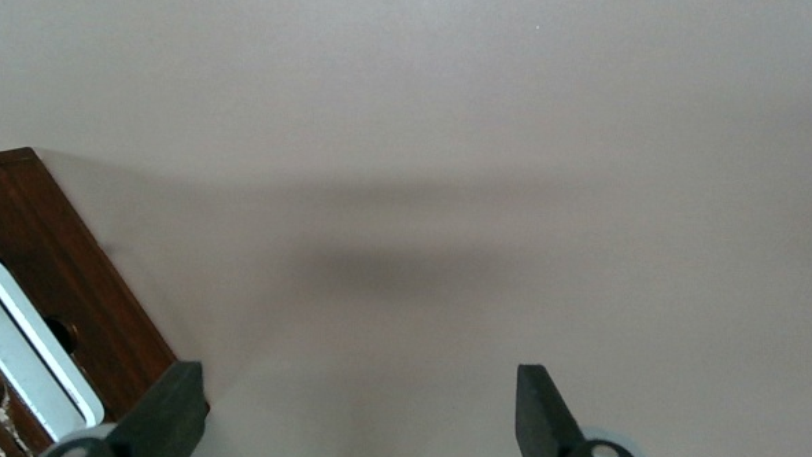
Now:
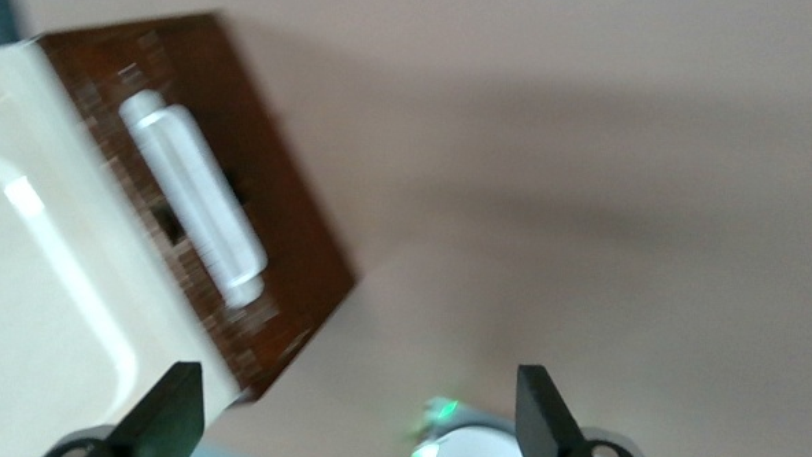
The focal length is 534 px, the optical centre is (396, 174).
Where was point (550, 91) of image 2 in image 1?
[370, 196]
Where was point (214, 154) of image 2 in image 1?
[33, 302]
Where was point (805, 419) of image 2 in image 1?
[611, 436]
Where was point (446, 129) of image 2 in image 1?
[282, 241]
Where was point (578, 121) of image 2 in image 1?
[396, 219]
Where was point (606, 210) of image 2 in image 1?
[432, 292]
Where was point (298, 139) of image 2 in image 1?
[126, 272]
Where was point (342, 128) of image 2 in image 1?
[175, 254]
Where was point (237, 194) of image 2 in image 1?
[63, 342]
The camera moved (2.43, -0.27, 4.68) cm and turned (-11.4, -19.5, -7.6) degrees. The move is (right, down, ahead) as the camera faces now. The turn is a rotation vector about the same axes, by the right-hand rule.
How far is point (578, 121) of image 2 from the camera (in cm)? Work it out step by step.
Same point in image 1: (396, 219)
Lens distortion: small
With the camera's turn undone = (396, 219) rotated by (11.4, 19.5, 7.6) degrees = (586, 123)
Disparity in x = 586 - 578 = 8 px, too small to triangulate
Estimated depth ~ 47.8 cm
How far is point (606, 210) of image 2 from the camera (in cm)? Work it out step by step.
Same point in image 1: (432, 292)
Lens distortion: small
With the camera's turn undone = (432, 292) rotated by (11.4, 19.5, 7.6) degrees = (613, 205)
Disparity in x = 613 - 606 = 7 px, too small to triangulate
Estimated depth ~ 50.1 cm
